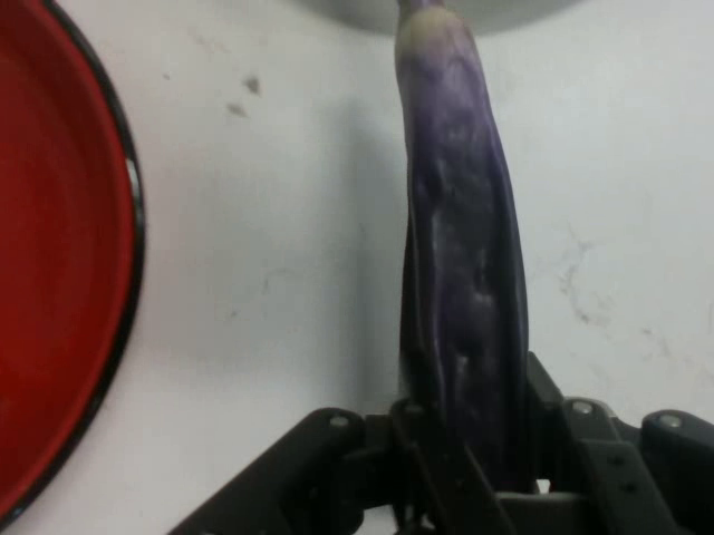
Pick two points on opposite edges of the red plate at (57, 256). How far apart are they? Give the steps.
Physical size ≈ 14.8 cm
Opposite edges: (72, 23), (72, 450)
Size in pixels = 450 - 23 = 427 px
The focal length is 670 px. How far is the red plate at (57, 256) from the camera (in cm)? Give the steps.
Distance = focal length * physical size / size in pixels = 670 * 14.8 / 427 = 23.2 cm
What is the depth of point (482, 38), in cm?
26.8
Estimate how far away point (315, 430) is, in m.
0.130
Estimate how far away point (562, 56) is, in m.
0.267
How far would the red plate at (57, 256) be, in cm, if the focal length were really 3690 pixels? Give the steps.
Distance = focal length * physical size / size in pixels = 3690 * 14.8 / 427 = 127.9 cm
